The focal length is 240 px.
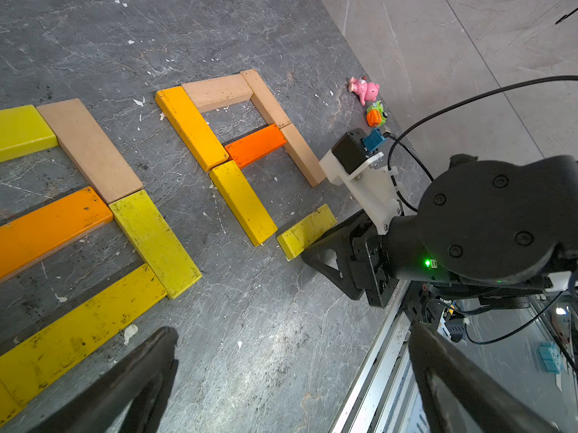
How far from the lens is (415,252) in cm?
20.1

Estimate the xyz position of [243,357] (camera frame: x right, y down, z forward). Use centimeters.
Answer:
(-4.2, 12.1, 22.9)

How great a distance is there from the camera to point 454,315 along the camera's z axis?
42.9 centimetres

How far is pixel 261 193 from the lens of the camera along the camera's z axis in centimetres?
29.7

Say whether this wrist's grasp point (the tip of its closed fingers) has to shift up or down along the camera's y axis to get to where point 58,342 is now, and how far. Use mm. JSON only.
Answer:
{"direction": "down", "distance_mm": 28}

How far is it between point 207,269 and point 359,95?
44.7cm

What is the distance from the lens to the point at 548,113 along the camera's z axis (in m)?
0.452

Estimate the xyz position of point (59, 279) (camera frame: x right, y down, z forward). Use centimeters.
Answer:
(-16.5, 4.2, 18.0)

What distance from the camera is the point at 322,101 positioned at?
1.403ft

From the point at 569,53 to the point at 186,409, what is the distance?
73.3 centimetres

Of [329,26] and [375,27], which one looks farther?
[375,27]

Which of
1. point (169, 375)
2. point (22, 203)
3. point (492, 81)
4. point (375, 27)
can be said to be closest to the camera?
point (169, 375)

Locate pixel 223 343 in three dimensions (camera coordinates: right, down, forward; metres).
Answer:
(-0.059, 0.106, 0.224)

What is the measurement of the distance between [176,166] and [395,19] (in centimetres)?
60.8

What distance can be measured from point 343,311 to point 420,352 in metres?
0.228

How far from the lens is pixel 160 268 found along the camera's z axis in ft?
0.664

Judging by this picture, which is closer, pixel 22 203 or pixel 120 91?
pixel 22 203

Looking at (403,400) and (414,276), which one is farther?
(403,400)

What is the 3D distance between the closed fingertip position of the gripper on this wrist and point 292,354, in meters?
0.179

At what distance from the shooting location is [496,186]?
0.112 meters

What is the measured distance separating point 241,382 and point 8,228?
201 millimetres

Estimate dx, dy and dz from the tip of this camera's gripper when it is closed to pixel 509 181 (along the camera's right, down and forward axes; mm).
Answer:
(100, -62, 12)

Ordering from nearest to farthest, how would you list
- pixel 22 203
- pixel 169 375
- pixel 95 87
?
pixel 169 375 < pixel 22 203 < pixel 95 87

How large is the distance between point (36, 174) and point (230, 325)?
193 mm

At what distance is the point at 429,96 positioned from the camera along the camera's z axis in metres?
0.569

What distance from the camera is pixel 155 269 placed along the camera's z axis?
0.657 feet

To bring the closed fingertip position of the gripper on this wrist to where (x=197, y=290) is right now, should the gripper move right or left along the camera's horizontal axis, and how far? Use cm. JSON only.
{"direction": "left", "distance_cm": 8.5}
